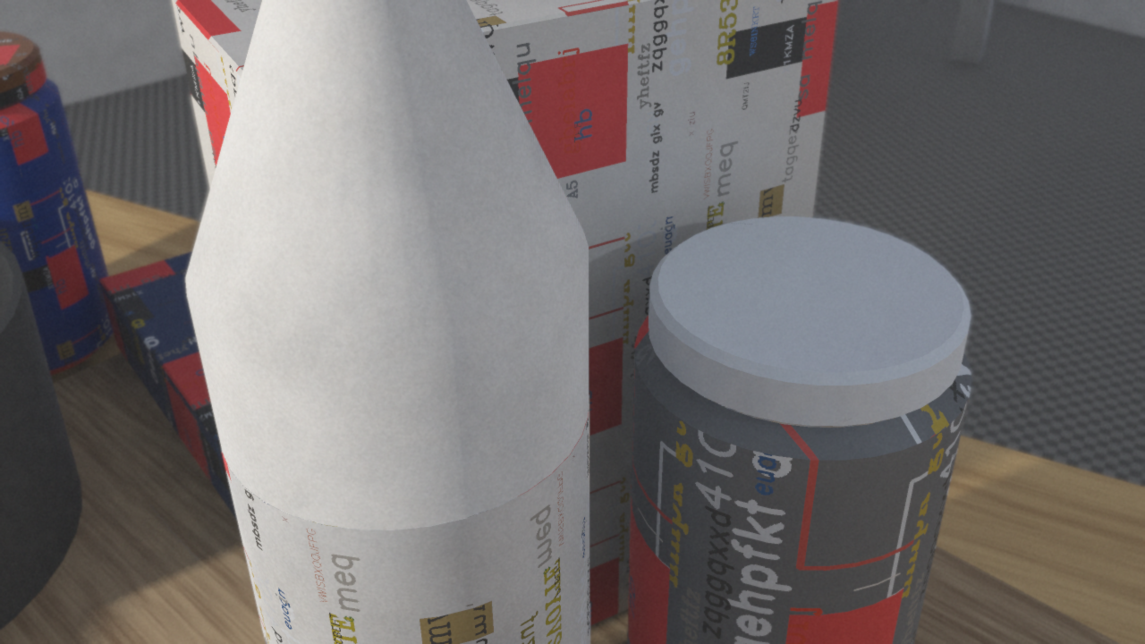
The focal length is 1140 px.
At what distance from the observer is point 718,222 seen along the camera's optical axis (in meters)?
0.32

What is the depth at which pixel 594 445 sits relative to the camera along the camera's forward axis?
13.38 inches

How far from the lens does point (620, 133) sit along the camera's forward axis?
28.9 cm

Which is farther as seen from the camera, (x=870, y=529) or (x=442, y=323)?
(x=870, y=529)

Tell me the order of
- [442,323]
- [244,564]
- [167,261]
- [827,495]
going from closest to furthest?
1. [442,323]
2. [827,495]
3. [244,564]
4. [167,261]

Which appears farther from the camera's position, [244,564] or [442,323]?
[244,564]

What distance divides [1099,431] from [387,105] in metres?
1.63

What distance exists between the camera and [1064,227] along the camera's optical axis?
2112 mm

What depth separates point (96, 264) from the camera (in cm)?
50.6

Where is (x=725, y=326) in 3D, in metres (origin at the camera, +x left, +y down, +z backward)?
(-0.035, 0.001, -0.260)

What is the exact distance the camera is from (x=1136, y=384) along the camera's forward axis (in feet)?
5.57

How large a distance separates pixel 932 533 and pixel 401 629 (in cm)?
13.9

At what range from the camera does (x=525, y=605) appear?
0.23 meters

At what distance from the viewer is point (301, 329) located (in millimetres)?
186

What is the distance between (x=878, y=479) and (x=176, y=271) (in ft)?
1.18

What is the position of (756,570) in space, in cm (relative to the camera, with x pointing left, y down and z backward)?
(-4.4, 6.0, -27.3)

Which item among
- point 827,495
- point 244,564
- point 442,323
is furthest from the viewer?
point 244,564

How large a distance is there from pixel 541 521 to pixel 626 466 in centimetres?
13.2

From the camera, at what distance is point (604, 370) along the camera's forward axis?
1.072 ft

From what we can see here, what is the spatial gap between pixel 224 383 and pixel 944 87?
273.7cm

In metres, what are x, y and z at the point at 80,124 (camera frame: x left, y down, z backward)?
(1.112, -0.445, -2.565)

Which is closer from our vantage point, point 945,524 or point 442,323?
point 442,323

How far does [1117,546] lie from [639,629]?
0.20 metres
